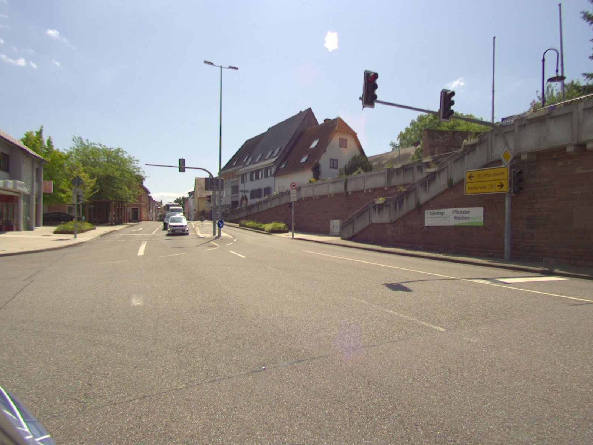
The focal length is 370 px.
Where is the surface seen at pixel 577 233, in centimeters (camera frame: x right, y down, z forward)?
(959, 35, 1235)

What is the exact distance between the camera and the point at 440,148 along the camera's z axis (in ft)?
94.6

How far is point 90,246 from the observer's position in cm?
2177

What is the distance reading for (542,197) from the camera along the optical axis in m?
13.4

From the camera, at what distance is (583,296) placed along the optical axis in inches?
283

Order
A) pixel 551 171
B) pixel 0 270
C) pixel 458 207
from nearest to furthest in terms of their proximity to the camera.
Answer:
pixel 0 270 < pixel 551 171 < pixel 458 207

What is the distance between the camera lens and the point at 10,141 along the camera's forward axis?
28.0 meters

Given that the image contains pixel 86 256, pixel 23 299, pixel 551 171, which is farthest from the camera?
pixel 86 256

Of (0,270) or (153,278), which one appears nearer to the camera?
(153,278)

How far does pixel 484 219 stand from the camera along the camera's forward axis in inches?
612

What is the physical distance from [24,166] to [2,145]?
2.48 meters

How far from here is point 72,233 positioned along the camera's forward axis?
28440mm

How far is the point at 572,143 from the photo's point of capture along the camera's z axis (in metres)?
12.0

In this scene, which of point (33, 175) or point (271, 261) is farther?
point (33, 175)

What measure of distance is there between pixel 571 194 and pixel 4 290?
660 inches

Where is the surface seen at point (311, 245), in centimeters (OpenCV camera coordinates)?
(102, 145, 2406)

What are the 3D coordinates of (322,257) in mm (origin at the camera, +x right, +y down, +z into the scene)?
(1095, 1400, 15323)

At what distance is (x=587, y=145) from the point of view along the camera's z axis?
12.1m

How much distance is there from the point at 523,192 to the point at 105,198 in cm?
4867

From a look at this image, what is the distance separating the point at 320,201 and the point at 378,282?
83.7 ft

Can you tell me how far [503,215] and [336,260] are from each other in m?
7.02

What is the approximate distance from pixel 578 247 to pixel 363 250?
10127 millimetres

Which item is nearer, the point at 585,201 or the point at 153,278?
the point at 153,278
